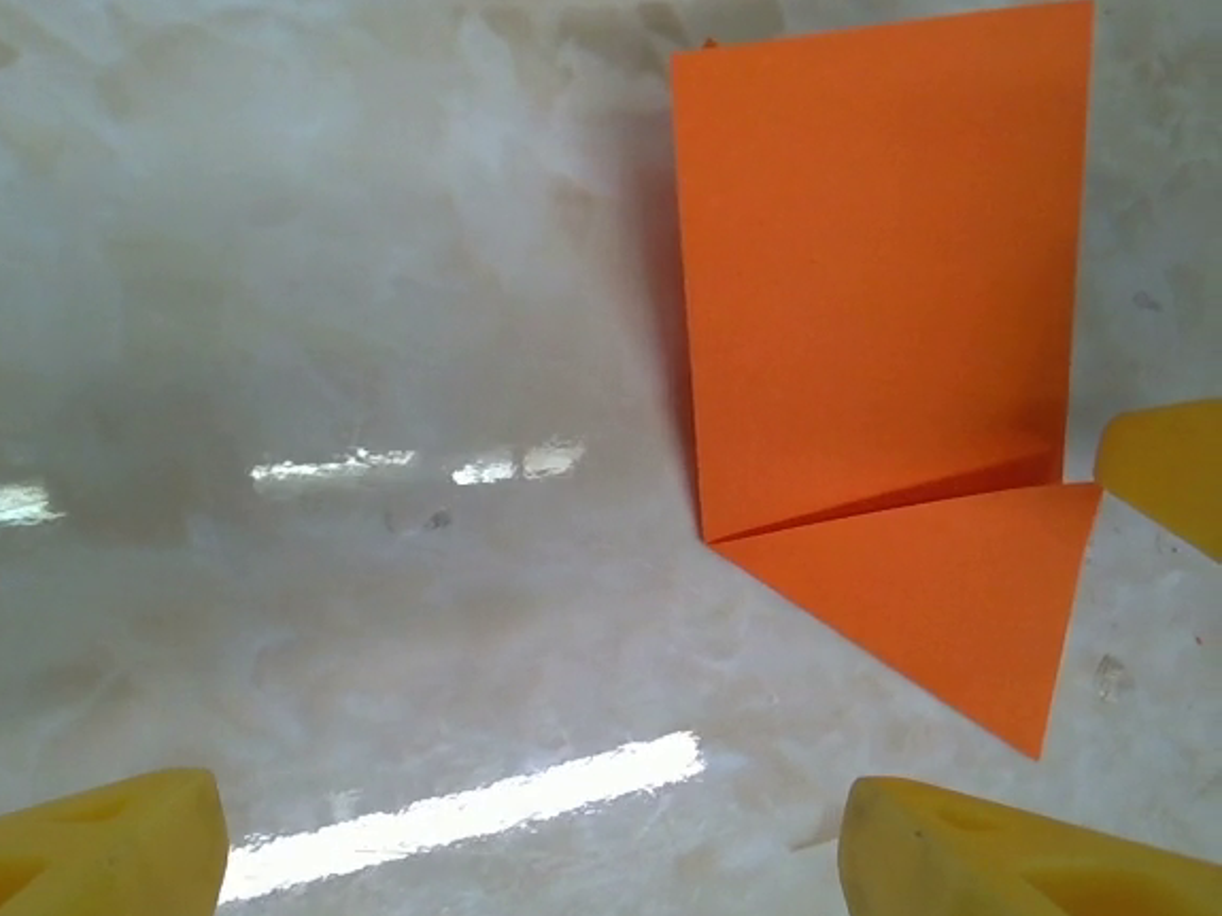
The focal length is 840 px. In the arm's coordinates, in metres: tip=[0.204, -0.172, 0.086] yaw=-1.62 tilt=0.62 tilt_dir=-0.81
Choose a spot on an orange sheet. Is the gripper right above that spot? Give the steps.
Orange sheet: pixel (878, 177)
Spot straight below the gripper: (363, 679)
Error right in the picture ≈ 0.088 m
Error up in the picture ≈ 0.096 m
Picture right, in the arm's axes = (cos(yaw), sin(yaw)) = (cos(-1.62), sin(-1.62)) = (-0.049, -0.999)
Picture up, in the arm's axes = (-sin(yaw), cos(yaw)) = (0.999, -0.049)
Move = error right × picture right + error up × picture up = 0.088 × (-0.049, -0.999) + 0.096 × (0.999, -0.049) = (0.092, -0.093) m
Target = tip + move = (0.204, -0.172) + (0.092, -0.093) = (0.296, -0.265) m
Distance to move = √(0.092² + (-0.093)²) = 0.131 m
Lined up (within 0.02 m)? 0.131 ≥ 0.02, so no
